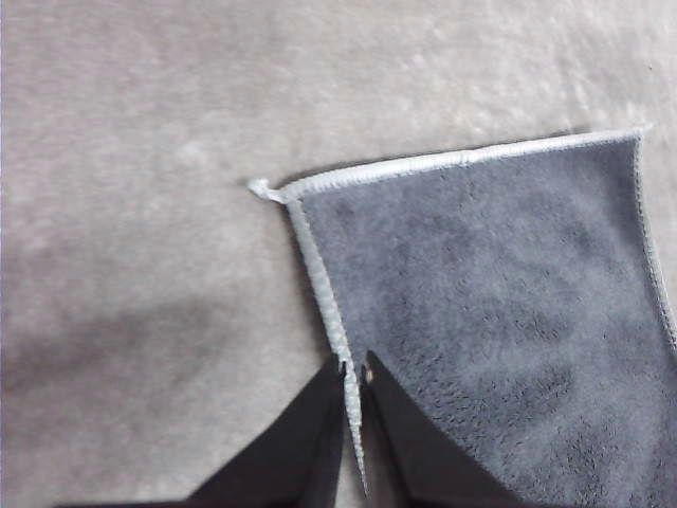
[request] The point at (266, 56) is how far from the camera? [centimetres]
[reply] 18.4 centimetres
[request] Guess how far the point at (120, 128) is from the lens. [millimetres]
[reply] 151 millimetres
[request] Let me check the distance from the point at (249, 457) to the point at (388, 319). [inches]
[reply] 4.5 inches
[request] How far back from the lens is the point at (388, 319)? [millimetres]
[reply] 188 millimetres
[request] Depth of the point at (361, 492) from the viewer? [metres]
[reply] 0.168 metres
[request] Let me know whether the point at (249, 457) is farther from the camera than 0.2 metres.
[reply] No
